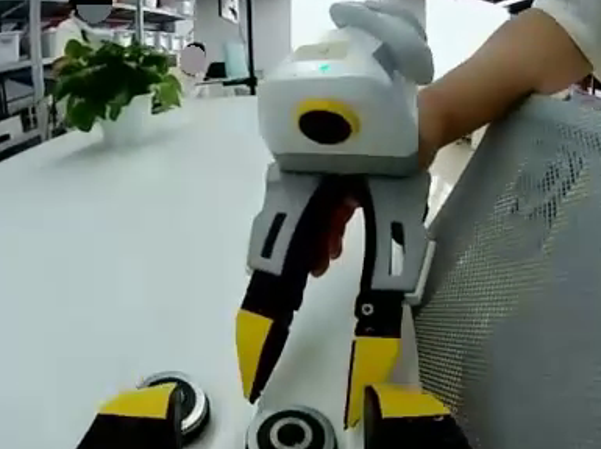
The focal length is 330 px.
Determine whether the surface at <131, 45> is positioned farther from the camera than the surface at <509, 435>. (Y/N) Y
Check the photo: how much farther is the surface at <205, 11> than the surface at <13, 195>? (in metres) approx. 4.312 m
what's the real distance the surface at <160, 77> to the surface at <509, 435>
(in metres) approx. 0.854 m
